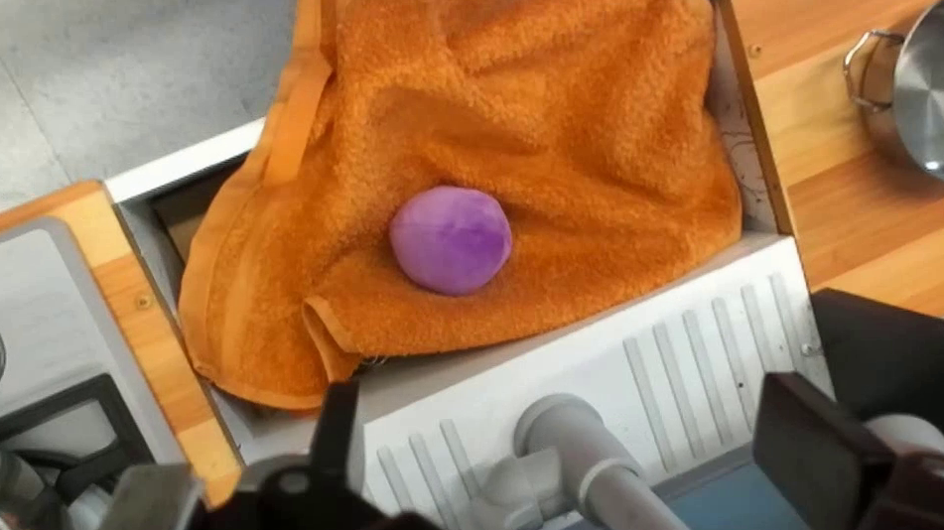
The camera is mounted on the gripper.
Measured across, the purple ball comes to 2.5 inches.
